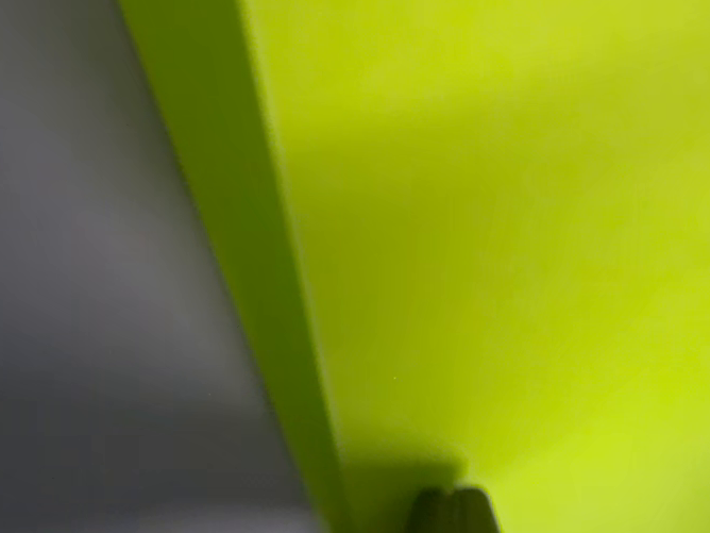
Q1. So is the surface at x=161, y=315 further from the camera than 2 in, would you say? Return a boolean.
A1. True

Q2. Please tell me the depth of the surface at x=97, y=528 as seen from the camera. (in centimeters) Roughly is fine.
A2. 9 cm

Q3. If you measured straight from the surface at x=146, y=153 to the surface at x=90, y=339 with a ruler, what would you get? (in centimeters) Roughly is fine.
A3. 2 cm

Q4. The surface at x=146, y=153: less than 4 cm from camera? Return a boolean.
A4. False

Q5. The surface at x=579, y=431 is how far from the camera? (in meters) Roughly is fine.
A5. 0.11 m

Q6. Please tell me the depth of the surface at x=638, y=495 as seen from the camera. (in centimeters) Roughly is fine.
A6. 12 cm

